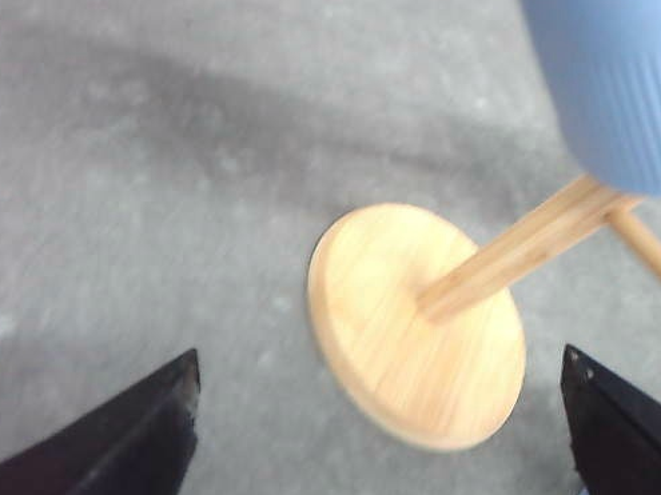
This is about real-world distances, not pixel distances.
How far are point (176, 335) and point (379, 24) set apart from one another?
13.87 inches

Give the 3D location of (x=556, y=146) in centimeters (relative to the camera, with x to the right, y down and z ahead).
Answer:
(22.0, -9.9, 57.5)

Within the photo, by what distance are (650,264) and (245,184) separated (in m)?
0.22

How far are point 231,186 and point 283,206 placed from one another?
3.3 cm

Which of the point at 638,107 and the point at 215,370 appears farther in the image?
the point at 215,370

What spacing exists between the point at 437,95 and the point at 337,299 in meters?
0.26

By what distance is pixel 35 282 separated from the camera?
276 millimetres

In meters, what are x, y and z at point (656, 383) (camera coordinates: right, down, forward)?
(0.254, 0.106, 0.461)

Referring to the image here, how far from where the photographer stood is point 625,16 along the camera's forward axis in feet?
0.47

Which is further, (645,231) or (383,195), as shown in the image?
(383,195)

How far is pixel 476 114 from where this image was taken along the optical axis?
533mm

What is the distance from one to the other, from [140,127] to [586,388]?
0.30 meters

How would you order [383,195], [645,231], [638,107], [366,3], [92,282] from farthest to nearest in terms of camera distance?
[366,3]
[383,195]
[92,282]
[645,231]
[638,107]

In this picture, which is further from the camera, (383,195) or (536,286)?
(536,286)

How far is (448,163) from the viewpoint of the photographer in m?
0.47

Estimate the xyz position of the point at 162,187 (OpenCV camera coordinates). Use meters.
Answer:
(-0.089, -0.032, 0.332)

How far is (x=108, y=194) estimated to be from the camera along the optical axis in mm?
315

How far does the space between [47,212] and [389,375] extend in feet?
0.61

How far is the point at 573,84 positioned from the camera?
0.18 m

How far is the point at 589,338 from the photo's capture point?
44.8cm

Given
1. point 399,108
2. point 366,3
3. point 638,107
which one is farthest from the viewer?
point 366,3

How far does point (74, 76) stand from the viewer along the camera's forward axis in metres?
0.34

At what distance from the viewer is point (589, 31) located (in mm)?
151
